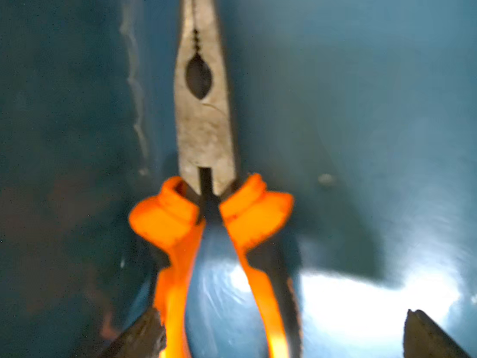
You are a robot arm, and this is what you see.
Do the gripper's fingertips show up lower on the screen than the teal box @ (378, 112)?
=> yes
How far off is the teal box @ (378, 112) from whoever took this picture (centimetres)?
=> 9.8 cm
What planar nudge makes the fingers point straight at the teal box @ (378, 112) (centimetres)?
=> right by 3.4 cm, then up by 5.7 cm
